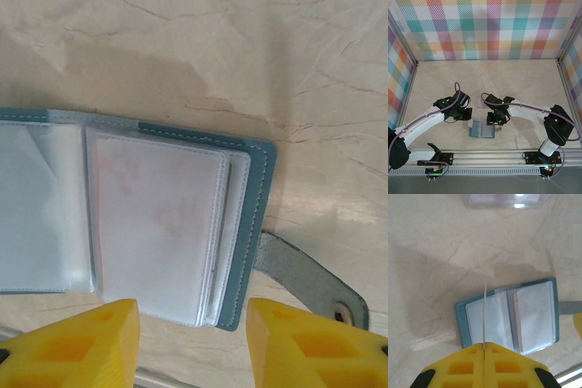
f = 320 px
Camera distance of the holder located at <154, 226>? Tell me briefly.
Around 141 mm.
Tell me which way, left or right, the TCP should go for the holder located at <154, 226>. Tell me briefly.
I'm going with left.
